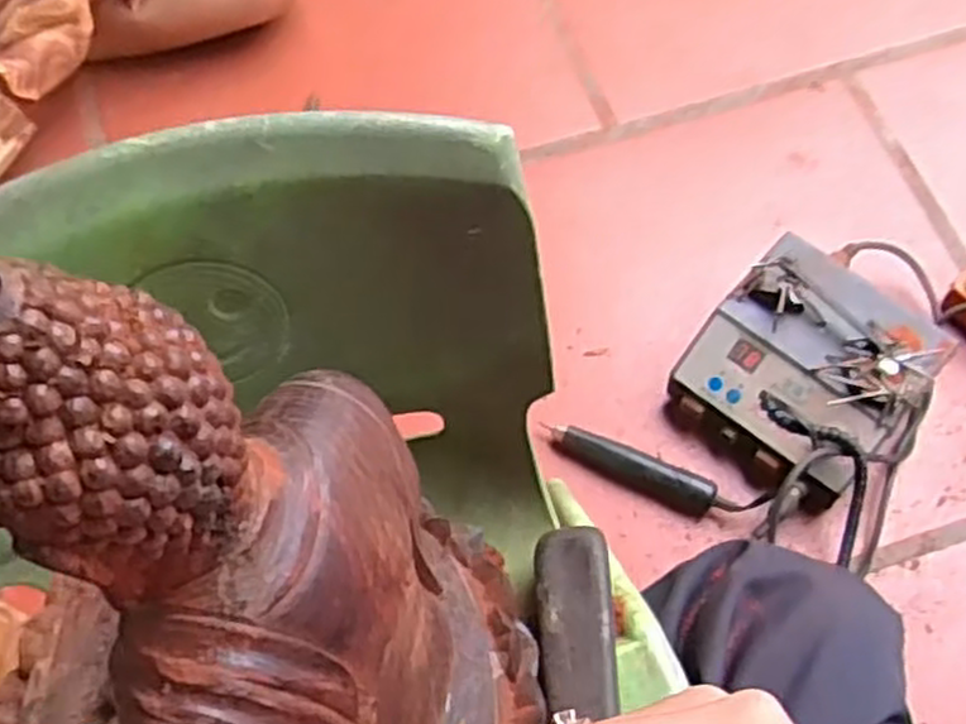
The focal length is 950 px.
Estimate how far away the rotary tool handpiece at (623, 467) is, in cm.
83.6
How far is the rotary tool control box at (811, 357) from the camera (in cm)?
82.3
